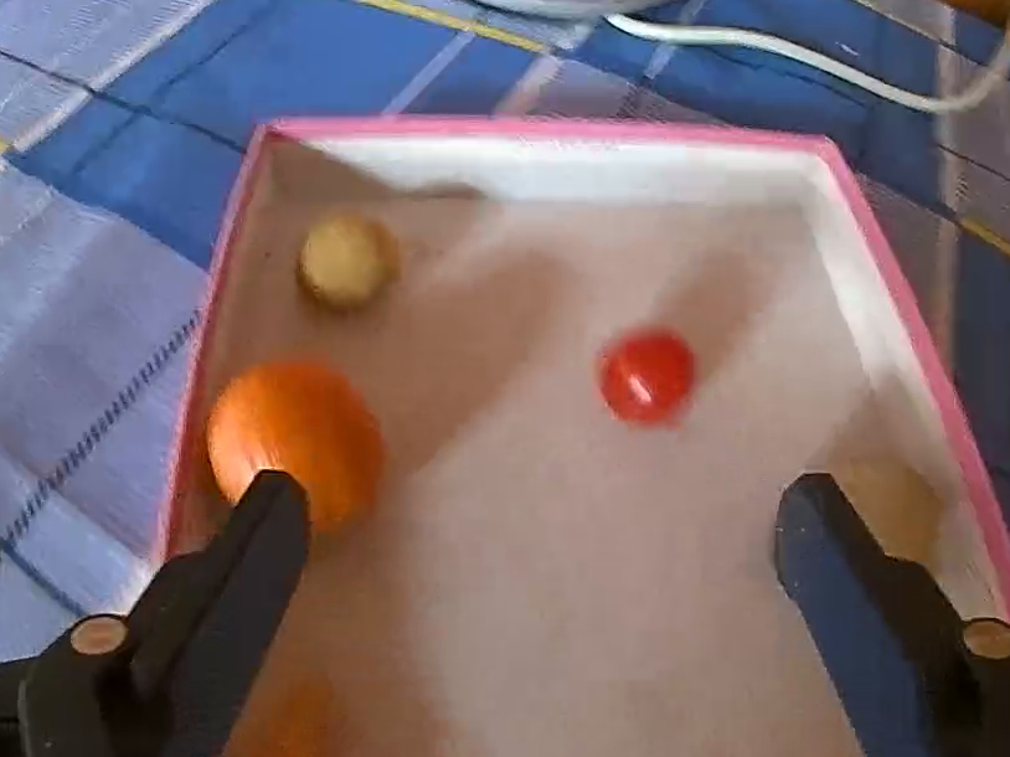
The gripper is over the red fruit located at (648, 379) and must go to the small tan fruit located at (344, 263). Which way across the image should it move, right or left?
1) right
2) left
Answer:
2)
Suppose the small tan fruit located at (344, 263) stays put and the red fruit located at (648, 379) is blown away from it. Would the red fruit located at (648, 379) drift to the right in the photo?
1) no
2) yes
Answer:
2)
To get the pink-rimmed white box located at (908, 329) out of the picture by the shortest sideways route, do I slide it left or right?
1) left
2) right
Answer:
2)
